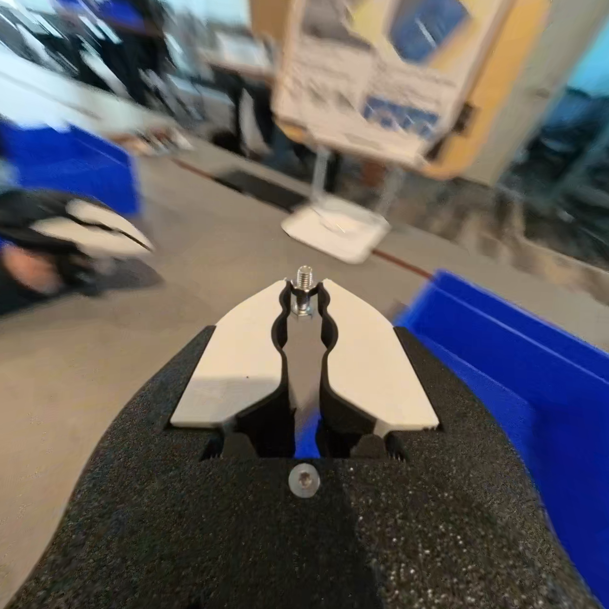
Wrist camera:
point (262,150) depth value (cm): 252.3
point (458,368) depth (from camera) (cm): 34.2
nearest pick (point (575,26), point (154,288)): point (154,288)
point (447,67) camera distance (cm): 36.5
point (479,396) z-depth (cm): 31.7
